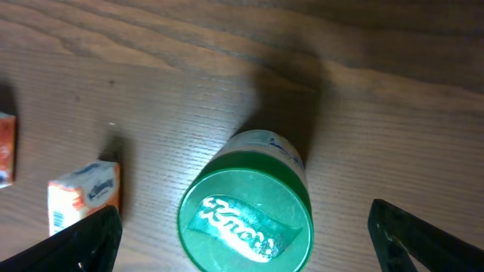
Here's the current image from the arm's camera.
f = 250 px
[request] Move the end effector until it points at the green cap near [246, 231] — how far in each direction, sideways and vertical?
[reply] right 0.3 cm; down 1.8 cm
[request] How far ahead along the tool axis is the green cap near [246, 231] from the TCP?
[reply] 1.4 cm
